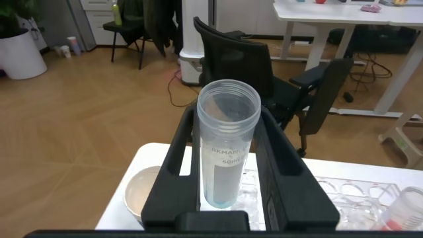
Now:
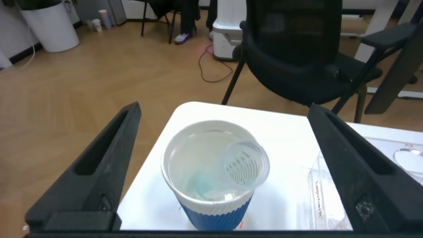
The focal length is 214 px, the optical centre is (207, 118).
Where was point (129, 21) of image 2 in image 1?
[99, 47]
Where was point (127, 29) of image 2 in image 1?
[97, 55]
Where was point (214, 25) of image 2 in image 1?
[181, 54]
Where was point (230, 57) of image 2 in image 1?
[197, 82]
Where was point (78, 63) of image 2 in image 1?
[46, 91]
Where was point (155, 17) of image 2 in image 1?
[125, 43]
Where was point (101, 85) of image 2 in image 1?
[71, 113]
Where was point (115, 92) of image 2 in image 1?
[86, 120]
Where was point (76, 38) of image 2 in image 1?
[44, 65]
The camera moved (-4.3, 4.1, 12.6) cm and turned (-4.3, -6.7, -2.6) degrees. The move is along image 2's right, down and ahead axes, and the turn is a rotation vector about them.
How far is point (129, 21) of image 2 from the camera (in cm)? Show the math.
Match in image 1: (99, 47)
Lens distortion: small
Corrected for the turn = (99, 47) rotated by (4.3, 6.7, 2.6) degrees = (130, 29)
Parallax in y = 29 - 21 = 8 px, too small to triangulate
Depth ~ 271.1 cm
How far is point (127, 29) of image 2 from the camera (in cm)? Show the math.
Match in image 1: (97, 55)
Lens distortion: small
Corrected for the turn = (97, 55) rotated by (4.3, 6.7, 2.6) degrees = (128, 37)
Parallax in y = 37 - 29 = 8 px, too small to triangulate
Depth ~ 252.6 cm
